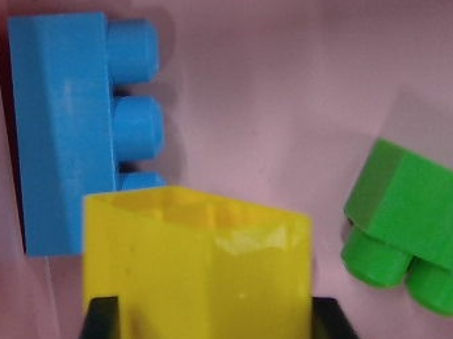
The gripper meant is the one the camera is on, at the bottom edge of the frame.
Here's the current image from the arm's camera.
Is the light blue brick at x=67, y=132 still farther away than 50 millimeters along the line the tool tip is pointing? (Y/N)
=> Y
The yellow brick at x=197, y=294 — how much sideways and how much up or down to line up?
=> 7 millimeters to the left, then 20 millimeters up
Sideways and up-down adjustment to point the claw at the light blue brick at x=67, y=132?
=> 55 millimeters to the left, then 39 millimeters up
